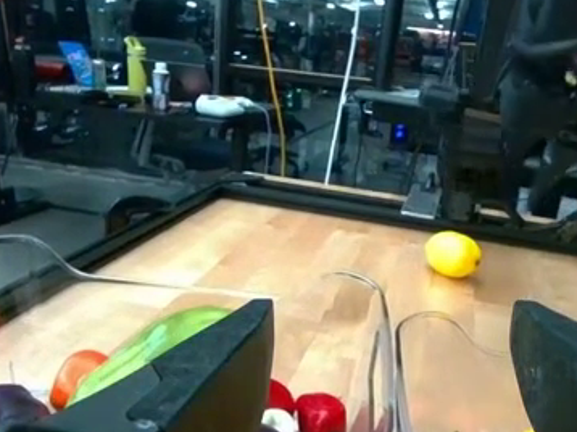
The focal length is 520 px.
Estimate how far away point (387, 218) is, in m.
0.751
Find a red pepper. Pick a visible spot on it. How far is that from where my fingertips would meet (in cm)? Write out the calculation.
Where the fingertips would meet: pixel (399, 320), depth ≈ 11.0 cm
Red pepper: pixel (319, 407), depth ≈ 32.2 cm
Forward = object depth − fingertip depth = 32.2 − 11.0 = 21.2 cm
Right of the fingertips ≈ -2.9 cm
Down from the fingertips ≈ 9.1 cm
Straight-line distance = √(forward² + right² + down²) = √(21.2² + (-2.9)² + 9.1²) = 23.3 cm
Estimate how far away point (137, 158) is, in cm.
336.3
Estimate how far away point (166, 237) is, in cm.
62.0
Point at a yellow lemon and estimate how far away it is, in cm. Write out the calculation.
Position in the image: (452, 250)
Opposite edges: (425, 245), (477, 263)
Size in the image = √((477 − 425)² + (263 − 245)²) = 55 px
Actual size ≈ 6.2 cm
Depth = focal length × actual size / size in the image = 520 × 6.2 / 55 = 58.6 cm
